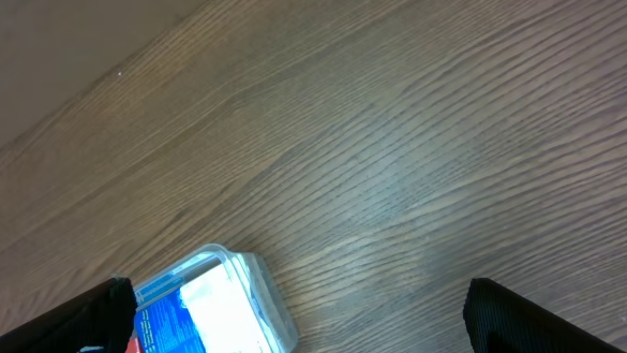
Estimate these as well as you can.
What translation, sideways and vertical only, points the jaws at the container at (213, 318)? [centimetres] Slide 8.5 cm to the left and 21.5 cm down.
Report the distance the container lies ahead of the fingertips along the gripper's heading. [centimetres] Roughly 18.9 cm.
